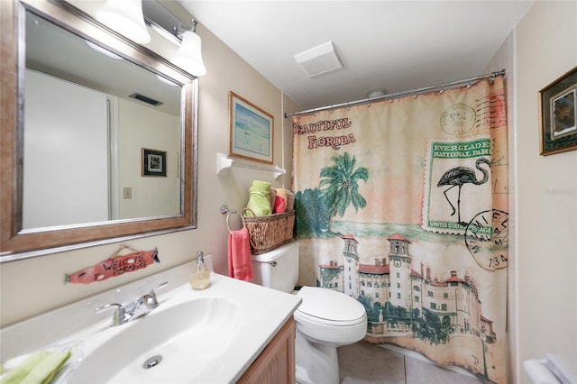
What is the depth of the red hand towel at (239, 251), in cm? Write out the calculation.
Opposite edges: (242, 227), (246, 281)
Real size ≈ 29.8 cm
Apparent size = √((246 - 242)² + (281 - 227)²) = 54 px
Focal length ≈ 200 px
Distance = focal length × real size / apparent size = 200 × 29.8 / 54 = 110.4 cm
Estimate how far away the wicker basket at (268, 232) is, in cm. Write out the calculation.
Opposite edges: (242, 220), (295, 220)
Real size ≈ 32.5 cm
Apparent size = 295 - 242 = 53 px
Distance = focal length × real size / apparent size = 200 × 32.5 / 53 = 122.6 cm
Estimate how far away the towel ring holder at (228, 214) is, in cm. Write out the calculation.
Opposite edges: (222, 205), (231, 232)
Real size ≈ 17.3 cm
Apparent size = √((231 - 222)² + (232 - 205)²) = 28 px
Distance = focal length × real size / apparent size = 200 × 17.3 / 28 = 123.6 cm
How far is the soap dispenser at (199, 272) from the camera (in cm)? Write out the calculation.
Opposite edges: (199, 250), (199, 290)
Real size ≈ 17.7 cm
Apparent size = 290 - 250 = 40 px
Distance = focal length × real size / apparent size = 200 × 17.7 / 40 = 88.5 cm
